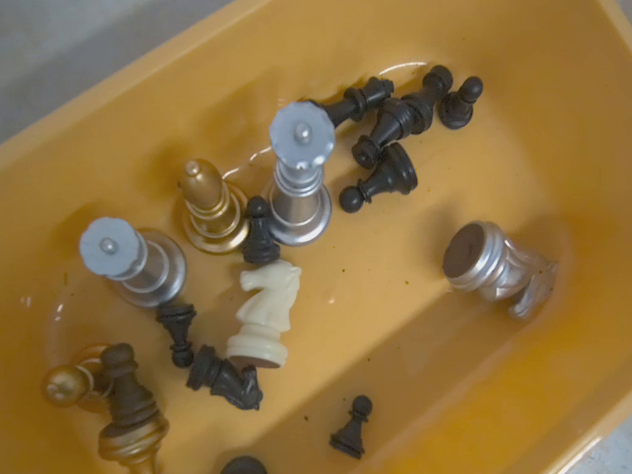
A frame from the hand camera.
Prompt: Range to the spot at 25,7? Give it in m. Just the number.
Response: 0.186

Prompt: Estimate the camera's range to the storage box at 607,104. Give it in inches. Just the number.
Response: 6.1

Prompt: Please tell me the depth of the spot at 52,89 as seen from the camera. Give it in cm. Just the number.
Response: 18.1

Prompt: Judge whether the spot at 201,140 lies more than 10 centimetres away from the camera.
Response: Yes

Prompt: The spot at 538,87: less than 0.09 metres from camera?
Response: No

